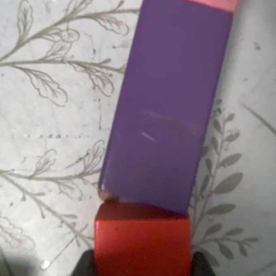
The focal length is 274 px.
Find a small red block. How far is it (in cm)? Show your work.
Pixel: (141, 249)
Edge pixels: (95, 263), (190, 264)
Size in pixels = sqrt((190 - 95)^2 + (264 - 263)^2) = 95 px
Actual size ≈ 2.9 cm
Distance from the camera = focal length * actual size / size in pixels = 274 * 2.9 / 95 = 8.4 cm
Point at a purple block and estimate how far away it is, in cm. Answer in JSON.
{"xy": [161, 102], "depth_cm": 8.3}
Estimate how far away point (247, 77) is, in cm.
9.8
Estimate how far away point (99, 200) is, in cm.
9.8
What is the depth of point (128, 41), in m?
0.098
